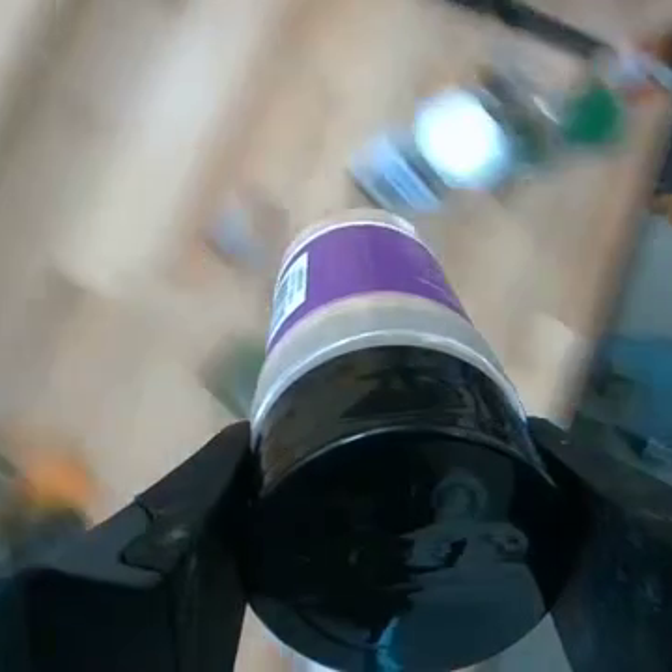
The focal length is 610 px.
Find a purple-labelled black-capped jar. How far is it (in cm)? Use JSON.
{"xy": [406, 577], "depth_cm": 8.1}
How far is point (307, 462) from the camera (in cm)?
7.5
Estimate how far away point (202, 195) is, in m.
0.390
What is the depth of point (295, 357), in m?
0.097
